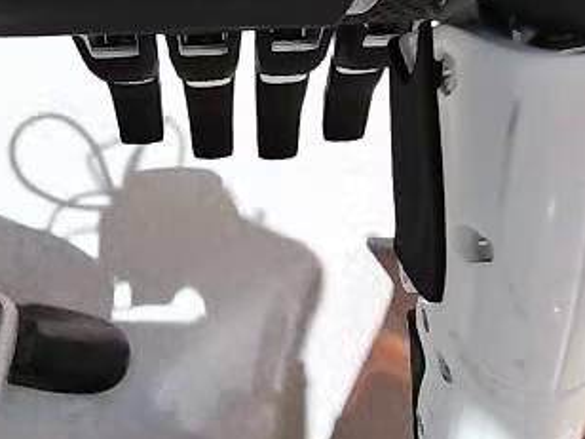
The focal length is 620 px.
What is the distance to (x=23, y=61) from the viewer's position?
1.584ft

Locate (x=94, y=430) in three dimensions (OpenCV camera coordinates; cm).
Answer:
(-14.9, 15.8, 45.3)

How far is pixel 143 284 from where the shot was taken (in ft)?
1.58

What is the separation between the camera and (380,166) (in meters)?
0.55

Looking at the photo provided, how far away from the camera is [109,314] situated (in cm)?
47.0

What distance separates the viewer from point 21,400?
443 millimetres

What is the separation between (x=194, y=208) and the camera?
1.647 feet

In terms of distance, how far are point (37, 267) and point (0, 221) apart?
45mm

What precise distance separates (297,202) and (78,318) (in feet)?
0.66

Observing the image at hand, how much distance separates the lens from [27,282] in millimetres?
457

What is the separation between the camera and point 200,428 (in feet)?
1.56

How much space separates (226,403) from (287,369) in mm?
56

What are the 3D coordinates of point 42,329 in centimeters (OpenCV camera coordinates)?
(-17.5, 7.7, 41.8)

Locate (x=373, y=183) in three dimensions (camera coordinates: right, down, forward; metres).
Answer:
(0.070, -0.032, 0.550)

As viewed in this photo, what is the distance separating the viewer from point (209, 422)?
1.568ft
